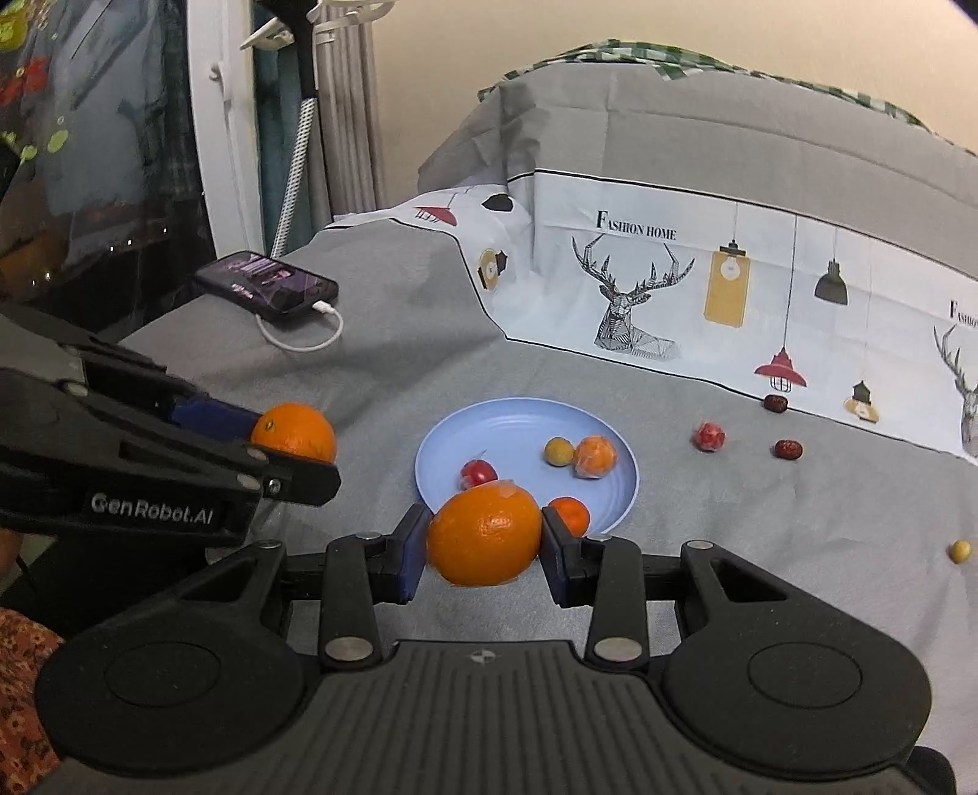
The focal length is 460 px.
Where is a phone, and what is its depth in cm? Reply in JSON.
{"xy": [269, 288], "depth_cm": 38.0}
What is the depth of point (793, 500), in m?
0.371
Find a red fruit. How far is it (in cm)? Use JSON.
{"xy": [708, 437], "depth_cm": 43.8}
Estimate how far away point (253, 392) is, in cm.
33.5
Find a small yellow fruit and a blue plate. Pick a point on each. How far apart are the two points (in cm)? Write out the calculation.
Small yellow fruit: at (558, 454), depth ≈ 41.8 cm
Blue plate: at (507, 432), depth ≈ 46.2 cm
Gap in the image plane ≈ 4.9 cm
Depth gap = 46.2 − 41.8 = 4.4 cm
Straight-line distance = √(gap in the image plane² + depth gap²) = √(4.9² + 4.4²) = 6.6 cm
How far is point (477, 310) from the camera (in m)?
0.604
